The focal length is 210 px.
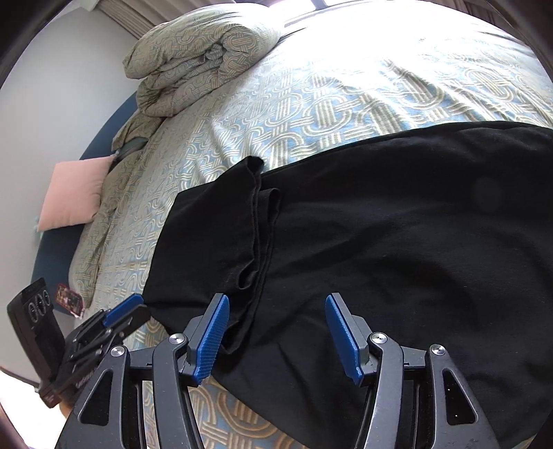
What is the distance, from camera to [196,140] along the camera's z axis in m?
0.424

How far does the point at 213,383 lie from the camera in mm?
160

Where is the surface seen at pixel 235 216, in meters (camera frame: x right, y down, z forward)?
(-0.040, -0.025, 0.202)

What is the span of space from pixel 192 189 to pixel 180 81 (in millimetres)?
700

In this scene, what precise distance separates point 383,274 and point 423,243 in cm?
3.3

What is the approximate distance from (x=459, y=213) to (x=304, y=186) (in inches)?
4.98

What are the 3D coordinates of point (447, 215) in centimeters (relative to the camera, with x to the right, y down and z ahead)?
(11.1, -1.8, 10.7)

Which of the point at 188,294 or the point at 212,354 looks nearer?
the point at 212,354

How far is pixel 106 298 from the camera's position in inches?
15.64

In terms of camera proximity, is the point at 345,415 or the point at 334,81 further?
the point at 334,81

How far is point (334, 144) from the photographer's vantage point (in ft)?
0.650

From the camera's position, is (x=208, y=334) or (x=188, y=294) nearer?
(x=208, y=334)

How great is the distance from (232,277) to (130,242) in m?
0.392

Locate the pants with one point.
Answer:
(397, 241)

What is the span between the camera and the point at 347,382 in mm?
100

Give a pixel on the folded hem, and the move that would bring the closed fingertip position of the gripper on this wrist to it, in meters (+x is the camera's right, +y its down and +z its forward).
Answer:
(258, 238), offset (-0.018, -0.040, 0.056)

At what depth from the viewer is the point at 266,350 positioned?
139 millimetres

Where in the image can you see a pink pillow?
(73, 193)

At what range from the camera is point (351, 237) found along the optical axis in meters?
0.142

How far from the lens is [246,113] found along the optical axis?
0.359m
